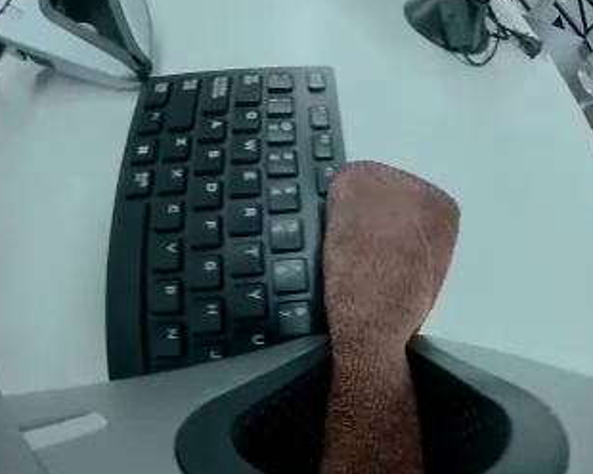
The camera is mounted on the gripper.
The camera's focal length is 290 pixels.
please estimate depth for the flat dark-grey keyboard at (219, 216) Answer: ~5.6 inches.
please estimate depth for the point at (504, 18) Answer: ~9.1 inches.
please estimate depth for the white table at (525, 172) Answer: ~6.8 inches.
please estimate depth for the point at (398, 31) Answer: ~8.3 inches.
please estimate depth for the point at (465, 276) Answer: ~6.0 inches.
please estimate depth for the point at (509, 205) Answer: ~6.5 inches.
